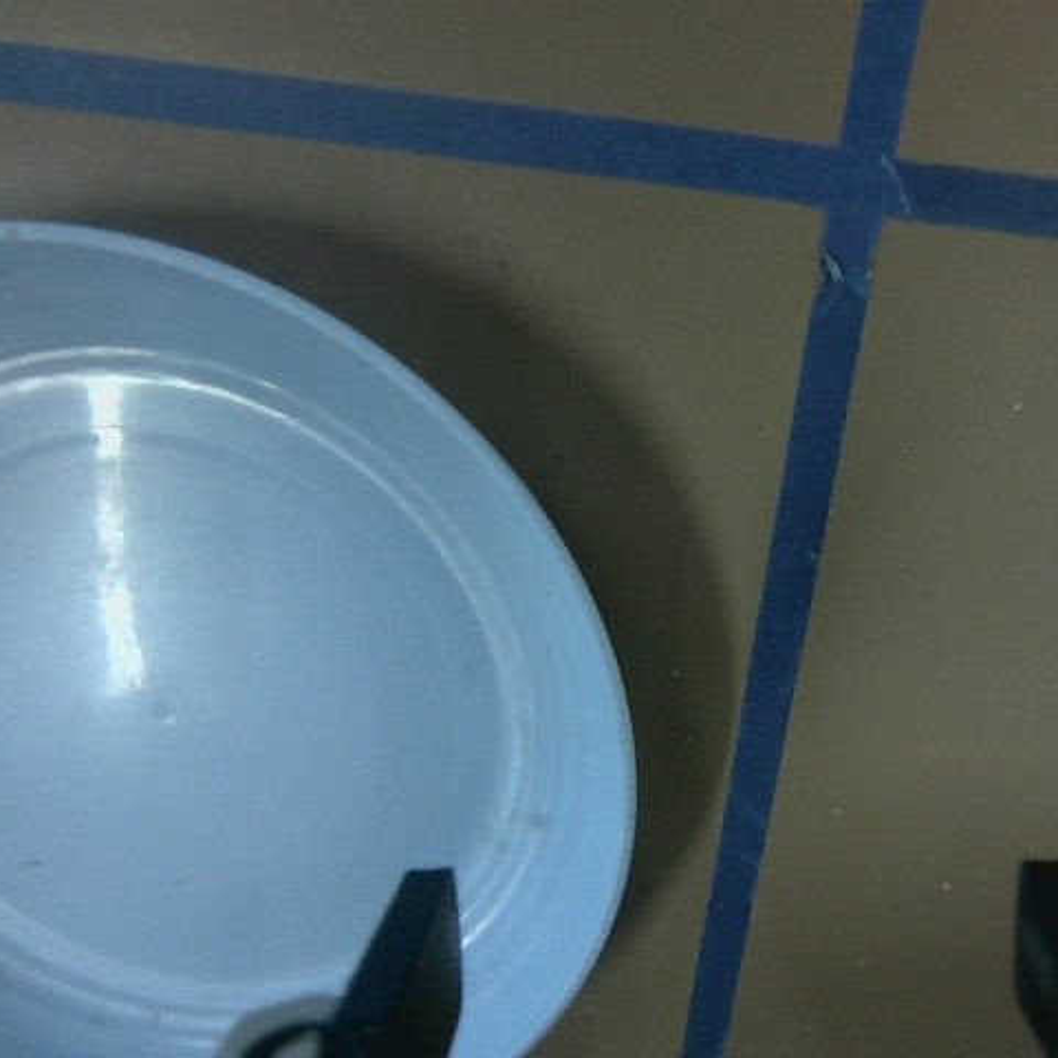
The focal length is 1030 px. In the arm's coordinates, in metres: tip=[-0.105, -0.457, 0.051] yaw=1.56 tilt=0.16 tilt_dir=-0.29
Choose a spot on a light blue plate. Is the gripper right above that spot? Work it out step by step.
Light blue plate: at (283, 660)
Spot straight below the gripper: (725, 739)
Offset right in the picture: about -0.089 m
Offset up in the picture: about 0.020 m
Picture right, in the arm's axes = (cos(yaw), sin(yaw)) = (cos(1.56), sin(1.56)) = (0.011, 1.000)
Picture up, in the arm's axes = (-sin(yaw), cos(yaw)) = (-1.000, 0.011)
Move = offset right * picture right + offset up * picture up = -0.089 * (0.011, 1.000) + 0.020 * (-1.000, 0.011) = (-0.021, -0.089) m
Goal = tip + move = (-0.105, -0.457) + (-0.021, -0.089) = (-0.126, -0.546) m
Distance to move = sqrt((-0.021)^2 + (-0.089)^2) = 0.091 m
Lined up (within 0.02 m)? 0.091 >= 0.02, so no
